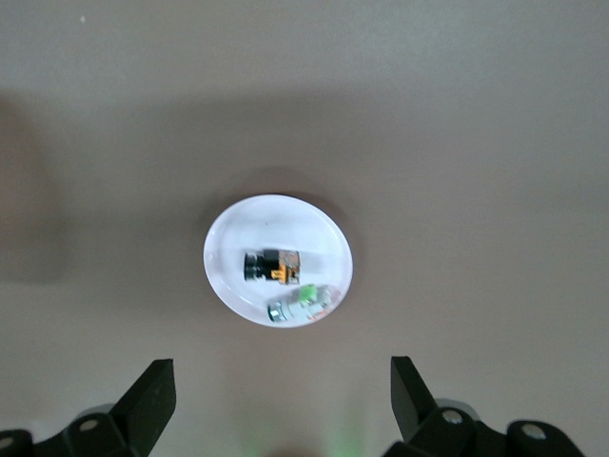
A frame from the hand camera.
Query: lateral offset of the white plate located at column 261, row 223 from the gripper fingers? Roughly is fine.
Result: 4 centimeters left
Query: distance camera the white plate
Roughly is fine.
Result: ~45 centimeters
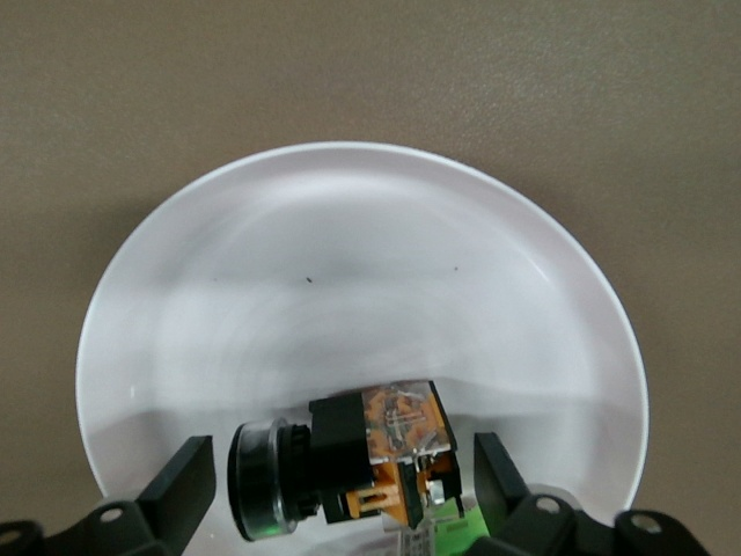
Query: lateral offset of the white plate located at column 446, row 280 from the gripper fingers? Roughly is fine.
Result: 3 centimeters right
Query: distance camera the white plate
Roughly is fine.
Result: ~15 centimeters
